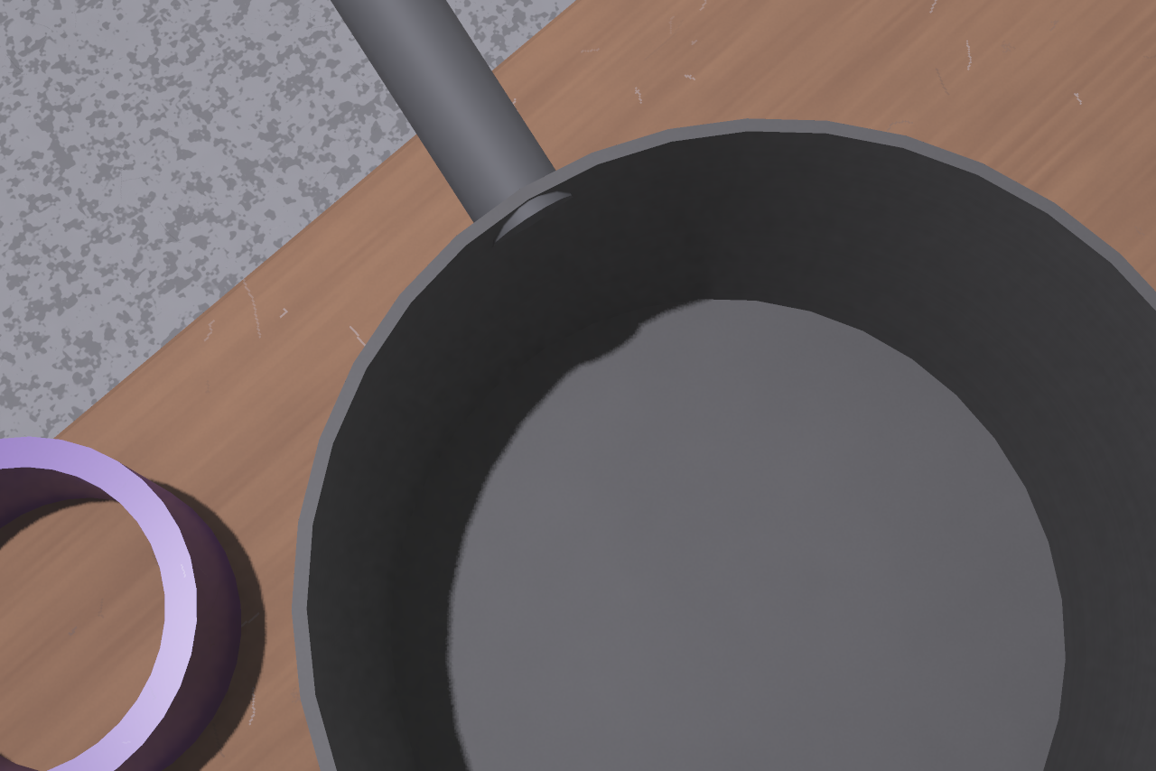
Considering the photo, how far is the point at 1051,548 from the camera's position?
386mm

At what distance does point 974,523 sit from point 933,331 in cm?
5.7

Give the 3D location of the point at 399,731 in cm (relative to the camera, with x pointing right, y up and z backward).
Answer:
(-4.7, -9.1, -36.1)

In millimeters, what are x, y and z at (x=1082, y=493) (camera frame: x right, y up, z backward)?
(132, -28, -357)

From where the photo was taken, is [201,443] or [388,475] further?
[201,443]

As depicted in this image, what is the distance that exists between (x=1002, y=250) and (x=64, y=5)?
1.084 metres

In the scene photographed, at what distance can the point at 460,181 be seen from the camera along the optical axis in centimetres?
29.8

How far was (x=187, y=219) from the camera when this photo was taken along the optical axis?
3.787 ft

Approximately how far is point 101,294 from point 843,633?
90.2 centimetres

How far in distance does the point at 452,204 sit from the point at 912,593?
177 millimetres

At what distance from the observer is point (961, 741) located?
0.374 metres

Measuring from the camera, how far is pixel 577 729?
0.374 m

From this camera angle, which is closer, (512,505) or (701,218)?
(701,218)

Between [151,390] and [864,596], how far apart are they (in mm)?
214

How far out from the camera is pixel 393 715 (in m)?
0.359

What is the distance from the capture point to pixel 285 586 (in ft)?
1.269

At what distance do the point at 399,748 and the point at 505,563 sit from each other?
60 mm

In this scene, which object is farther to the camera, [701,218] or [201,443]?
[201,443]

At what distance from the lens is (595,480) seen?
39.1 centimetres

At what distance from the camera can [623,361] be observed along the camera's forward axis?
399 mm

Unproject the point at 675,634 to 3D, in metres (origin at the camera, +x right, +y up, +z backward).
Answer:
(0.027, -0.069, -0.380)
